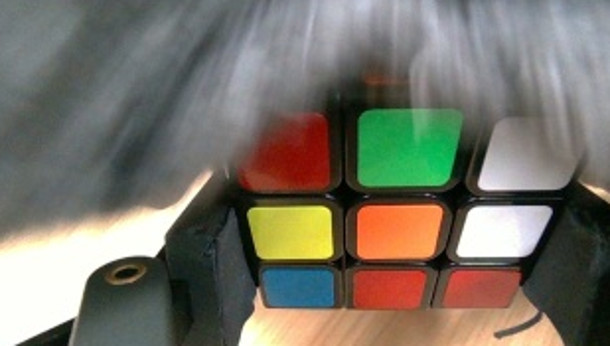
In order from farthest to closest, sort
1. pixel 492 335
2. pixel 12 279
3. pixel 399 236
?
pixel 12 279
pixel 492 335
pixel 399 236

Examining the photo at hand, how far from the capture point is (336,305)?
100 mm

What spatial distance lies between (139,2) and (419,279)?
76 mm

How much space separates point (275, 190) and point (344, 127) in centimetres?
1.9

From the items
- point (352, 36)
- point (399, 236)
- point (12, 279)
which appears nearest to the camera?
point (352, 36)

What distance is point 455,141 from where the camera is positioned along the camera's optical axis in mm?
69

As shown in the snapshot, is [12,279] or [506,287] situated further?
[12,279]

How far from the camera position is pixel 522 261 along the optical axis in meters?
0.084

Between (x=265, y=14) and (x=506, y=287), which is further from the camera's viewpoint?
(x=506, y=287)

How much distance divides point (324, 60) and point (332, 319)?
0.107 metres

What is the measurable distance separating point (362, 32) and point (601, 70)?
1.26 inches

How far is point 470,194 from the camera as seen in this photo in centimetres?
7.7

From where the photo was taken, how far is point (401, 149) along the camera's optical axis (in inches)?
2.79

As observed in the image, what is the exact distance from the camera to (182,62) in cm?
6.7

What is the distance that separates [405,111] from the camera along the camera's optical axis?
6.6 centimetres

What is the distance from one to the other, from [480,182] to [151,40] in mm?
62

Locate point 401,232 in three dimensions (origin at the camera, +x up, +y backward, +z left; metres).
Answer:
(-0.012, -0.083, -0.019)

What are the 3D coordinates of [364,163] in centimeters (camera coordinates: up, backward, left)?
(0.2, -7.3, -1.0)

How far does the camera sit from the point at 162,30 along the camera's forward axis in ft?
0.244

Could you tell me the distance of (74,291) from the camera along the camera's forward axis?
16.1 centimetres

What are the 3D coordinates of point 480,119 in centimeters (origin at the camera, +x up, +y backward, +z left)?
(0.8, -6.5, -2.8)

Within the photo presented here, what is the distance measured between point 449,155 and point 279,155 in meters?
0.029
